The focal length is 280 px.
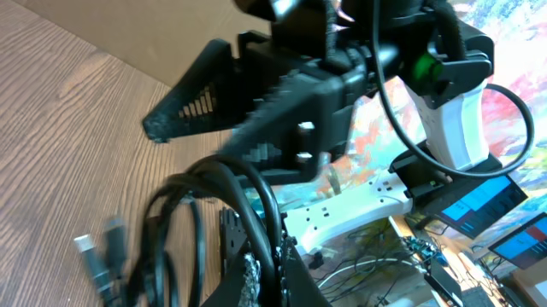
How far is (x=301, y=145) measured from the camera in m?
0.161

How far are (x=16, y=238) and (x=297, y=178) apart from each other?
398 mm

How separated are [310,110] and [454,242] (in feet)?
6.754

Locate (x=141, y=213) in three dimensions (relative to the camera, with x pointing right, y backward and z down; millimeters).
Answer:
(-236, -491, 106)

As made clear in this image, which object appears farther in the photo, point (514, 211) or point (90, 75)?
point (514, 211)

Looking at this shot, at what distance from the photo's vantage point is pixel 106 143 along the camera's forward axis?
0.540 meters

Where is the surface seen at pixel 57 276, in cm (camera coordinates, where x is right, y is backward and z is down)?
(-27.8, -35.2, 15.8)

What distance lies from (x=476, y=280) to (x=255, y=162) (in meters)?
2.068

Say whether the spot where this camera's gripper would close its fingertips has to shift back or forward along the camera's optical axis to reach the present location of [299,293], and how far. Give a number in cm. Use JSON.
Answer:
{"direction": "back", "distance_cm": 3.6}

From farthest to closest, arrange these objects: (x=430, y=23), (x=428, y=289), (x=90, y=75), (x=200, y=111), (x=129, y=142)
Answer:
(x=428, y=289) > (x=90, y=75) > (x=129, y=142) > (x=430, y=23) > (x=200, y=111)

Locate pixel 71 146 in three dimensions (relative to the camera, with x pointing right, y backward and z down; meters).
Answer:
(-0.358, -0.486, -0.014)

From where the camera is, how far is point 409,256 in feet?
4.072

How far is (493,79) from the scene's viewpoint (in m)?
1.046

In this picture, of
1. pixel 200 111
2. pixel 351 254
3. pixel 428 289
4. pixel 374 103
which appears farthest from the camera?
pixel 351 254

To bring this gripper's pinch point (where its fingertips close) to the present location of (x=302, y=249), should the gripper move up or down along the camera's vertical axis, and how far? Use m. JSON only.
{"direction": "down", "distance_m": 0.111}

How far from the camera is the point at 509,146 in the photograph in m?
1.336

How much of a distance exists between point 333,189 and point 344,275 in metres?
0.546

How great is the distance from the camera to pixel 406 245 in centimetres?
128.3

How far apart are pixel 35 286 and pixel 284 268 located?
0.413 m

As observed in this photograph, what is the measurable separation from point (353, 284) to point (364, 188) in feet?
4.248

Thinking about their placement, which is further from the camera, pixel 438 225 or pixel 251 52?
pixel 438 225

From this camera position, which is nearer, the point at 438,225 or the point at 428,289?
the point at 428,289

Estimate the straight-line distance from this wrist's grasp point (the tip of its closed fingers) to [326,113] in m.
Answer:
0.082

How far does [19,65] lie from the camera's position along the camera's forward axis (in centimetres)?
52.6

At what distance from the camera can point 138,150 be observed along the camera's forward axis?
0.583 metres

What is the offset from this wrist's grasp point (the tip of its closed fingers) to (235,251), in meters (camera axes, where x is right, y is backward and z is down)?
(-0.075, -0.446, 0.158)

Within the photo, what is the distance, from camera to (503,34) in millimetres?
928
